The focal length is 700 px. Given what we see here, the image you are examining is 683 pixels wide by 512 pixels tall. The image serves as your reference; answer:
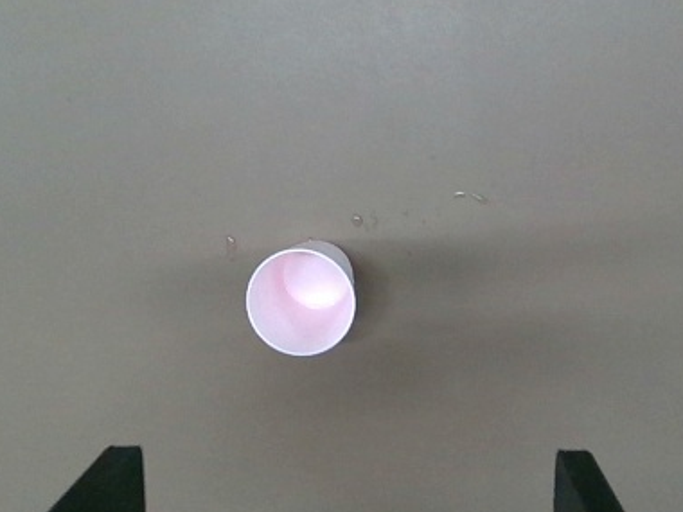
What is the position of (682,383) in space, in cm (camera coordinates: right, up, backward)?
(27.8, -10.4, -55.5)

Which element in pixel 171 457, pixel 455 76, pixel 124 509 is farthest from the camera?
pixel 171 457

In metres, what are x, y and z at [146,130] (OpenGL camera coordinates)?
(-0.152, 0.099, -0.553)

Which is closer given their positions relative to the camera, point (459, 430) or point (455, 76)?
point (455, 76)

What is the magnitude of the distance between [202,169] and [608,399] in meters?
0.38

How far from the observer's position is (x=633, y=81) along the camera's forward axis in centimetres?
50.7

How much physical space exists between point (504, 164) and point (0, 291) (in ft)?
1.38

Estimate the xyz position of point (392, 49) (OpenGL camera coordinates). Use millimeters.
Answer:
(39, 158, -520)

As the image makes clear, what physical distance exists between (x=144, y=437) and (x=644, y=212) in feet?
1.48

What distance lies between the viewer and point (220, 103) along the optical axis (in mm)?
542

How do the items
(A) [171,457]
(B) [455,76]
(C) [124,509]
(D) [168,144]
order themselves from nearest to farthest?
(C) [124,509] < (B) [455,76] < (D) [168,144] < (A) [171,457]

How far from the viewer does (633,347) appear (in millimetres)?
552

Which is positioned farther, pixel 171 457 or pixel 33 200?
pixel 171 457

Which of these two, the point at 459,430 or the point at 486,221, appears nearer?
the point at 486,221

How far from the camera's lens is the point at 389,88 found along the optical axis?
0.53 metres

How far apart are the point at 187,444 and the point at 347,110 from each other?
310 mm

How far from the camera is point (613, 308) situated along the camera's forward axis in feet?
1.79

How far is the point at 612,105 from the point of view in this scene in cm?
51.2

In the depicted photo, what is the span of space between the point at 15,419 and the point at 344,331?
318mm

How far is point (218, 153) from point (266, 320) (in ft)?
0.46

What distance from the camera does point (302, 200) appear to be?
55.3 centimetres

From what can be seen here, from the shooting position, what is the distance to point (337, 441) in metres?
0.59

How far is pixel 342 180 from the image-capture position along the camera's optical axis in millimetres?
546
